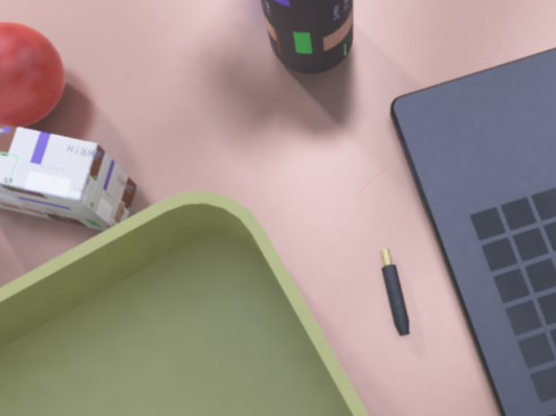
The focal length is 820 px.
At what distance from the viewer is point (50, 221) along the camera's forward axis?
1.660 ft

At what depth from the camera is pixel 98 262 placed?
1.438 feet

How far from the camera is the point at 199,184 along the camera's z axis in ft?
1.650

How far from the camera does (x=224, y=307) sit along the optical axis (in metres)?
0.480

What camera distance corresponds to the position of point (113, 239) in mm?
418

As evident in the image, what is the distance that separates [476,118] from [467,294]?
0.349 feet

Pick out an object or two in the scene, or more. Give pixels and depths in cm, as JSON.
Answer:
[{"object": "plug", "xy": [395, 294], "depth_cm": 46.6}, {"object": "box", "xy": [29, 171], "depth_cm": 42.9}]

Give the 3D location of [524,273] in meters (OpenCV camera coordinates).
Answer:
(0.140, 0.037, 0.459)

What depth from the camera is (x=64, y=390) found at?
0.477 metres

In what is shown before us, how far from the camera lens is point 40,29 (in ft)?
1.769

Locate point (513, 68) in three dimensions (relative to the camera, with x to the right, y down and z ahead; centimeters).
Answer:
(14.3, -8.5, 49.1)

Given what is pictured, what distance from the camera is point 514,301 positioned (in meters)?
0.456

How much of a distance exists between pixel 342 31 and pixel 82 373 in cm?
24.7
